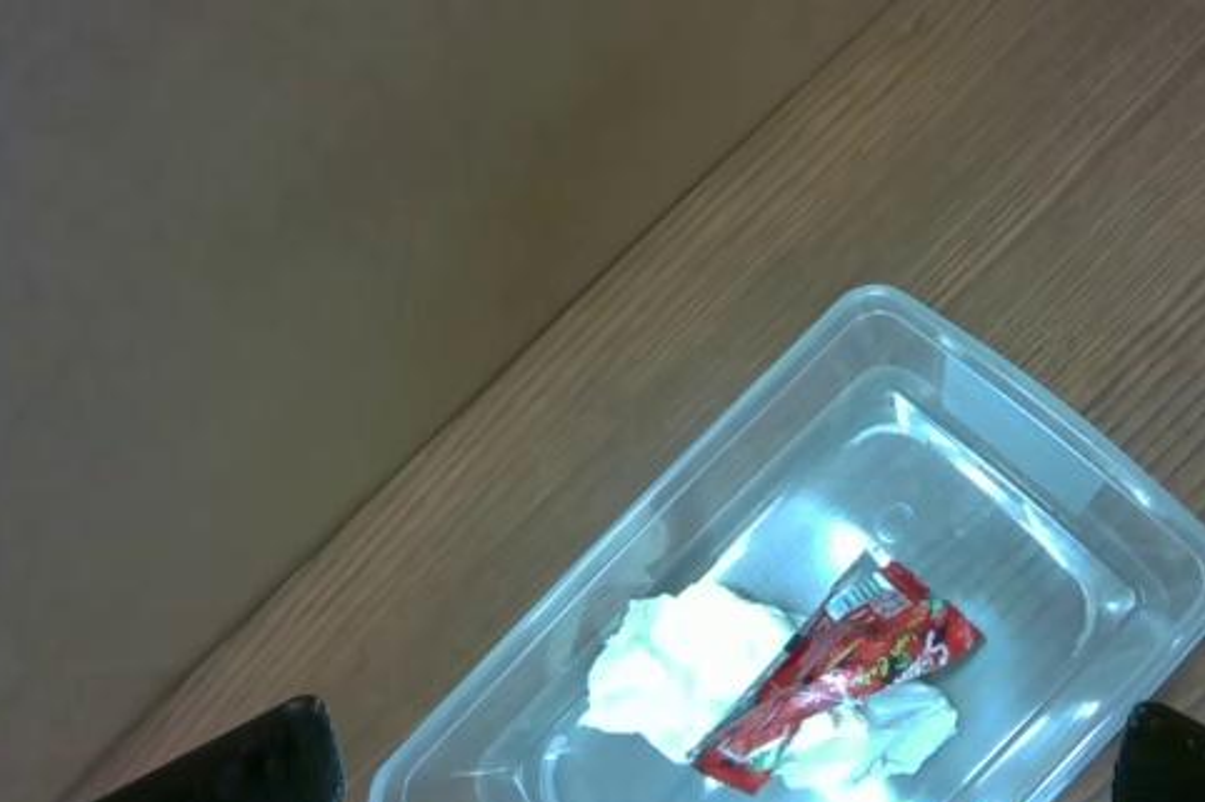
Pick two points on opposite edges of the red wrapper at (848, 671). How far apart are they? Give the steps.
Real size ≈ 12.2 cm
Edge pixels: (734, 786), (927, 593)
Apparent size = √((927 - 734)² + (786 - 593)²) = 273 px
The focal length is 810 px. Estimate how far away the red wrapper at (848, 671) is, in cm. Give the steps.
Distance = focal length · real size / apparent size = 810 · 12.2 / 273 = 36.2 cm
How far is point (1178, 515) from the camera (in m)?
0.29
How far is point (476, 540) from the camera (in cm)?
48.3
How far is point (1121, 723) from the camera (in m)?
0.28
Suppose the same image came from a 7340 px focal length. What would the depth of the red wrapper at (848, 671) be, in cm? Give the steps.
Distance = focal length · real size / apparent size = 7340 · 12.2 / 273 = 328.0 cm
